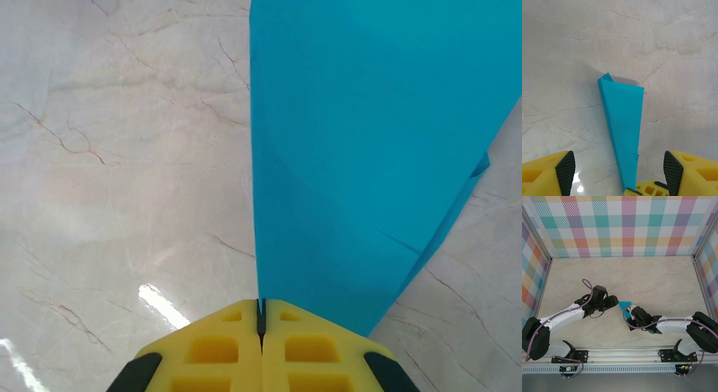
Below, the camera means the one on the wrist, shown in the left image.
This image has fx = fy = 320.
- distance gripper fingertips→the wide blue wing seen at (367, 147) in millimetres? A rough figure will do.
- 67 mm
